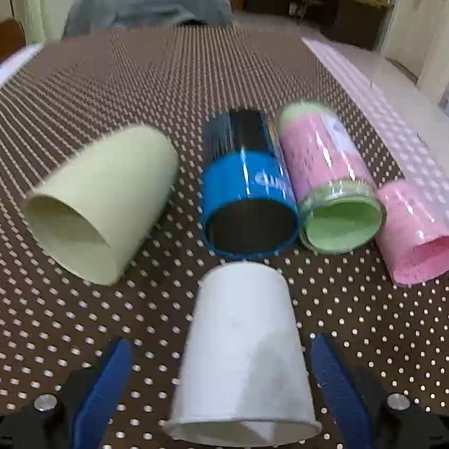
In a depth map coloured red for near and blue for far, would the wide cup at [109, 197] be bluer than the chair at [145, 7]?

No.

In image pixel coordinates, with x growing rightward, does the paper cup at [242, 355] have a larger x value than the chair at [145, 7]?

Yes.

If you rotated this photo by 180 degrees, would the chair at [145, 7] be the higher of the two, compared with the small cup at [416, 232]?

No.

Suppose the wide cup at [109, 197] moved straight down the image without any sideways drift. Would it end up in the right half of the frame?

No.

From the camera's view, does putting your hand on the left side of the labelled canister at [324, 171] and pushing move the labelled canister at [324, 171] toward the paper cup at [242, 355]?

No.

Should a rope on the chair at [145, 7] be pulled rightwards to centre it in the frame?

Yes.

